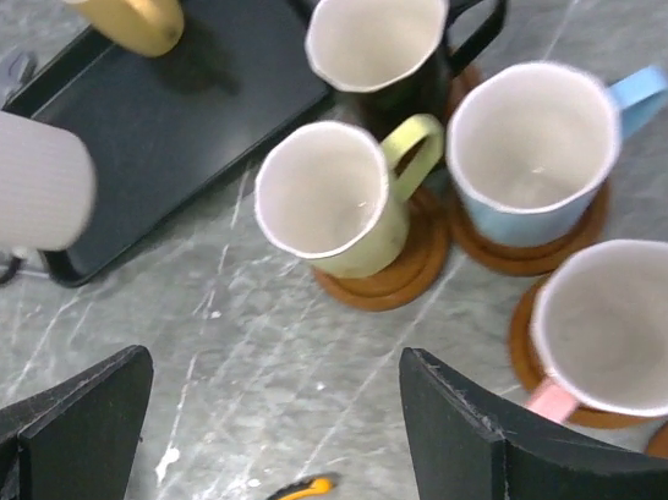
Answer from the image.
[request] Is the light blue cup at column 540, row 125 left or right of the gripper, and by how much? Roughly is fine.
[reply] 15 centimeters right
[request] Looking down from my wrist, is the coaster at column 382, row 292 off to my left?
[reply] no
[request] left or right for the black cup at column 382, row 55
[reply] right
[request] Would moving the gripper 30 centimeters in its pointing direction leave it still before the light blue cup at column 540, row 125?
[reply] no
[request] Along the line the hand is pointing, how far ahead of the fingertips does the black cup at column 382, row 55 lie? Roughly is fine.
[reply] roughly 24 centimeters
